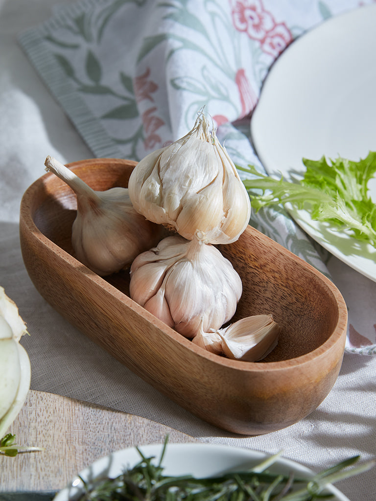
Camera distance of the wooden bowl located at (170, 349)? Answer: Approximately 0.329m
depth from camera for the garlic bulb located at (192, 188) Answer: Approximately 0.355m
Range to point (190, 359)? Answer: Approximately 0.324m
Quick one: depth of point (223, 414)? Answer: Approximately 0.334m
